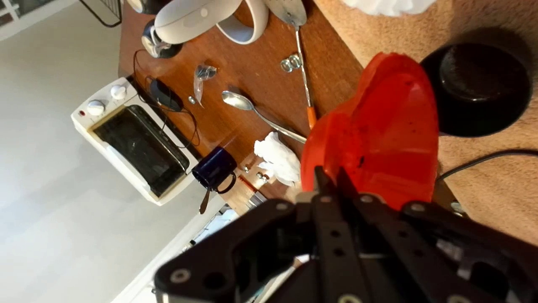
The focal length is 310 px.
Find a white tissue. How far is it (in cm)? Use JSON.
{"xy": [283, 163], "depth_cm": 60.7}
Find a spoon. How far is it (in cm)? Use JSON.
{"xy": [234, 99], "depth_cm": 57.1}
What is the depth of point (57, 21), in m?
1.73
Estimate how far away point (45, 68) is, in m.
1.67
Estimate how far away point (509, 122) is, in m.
0.23
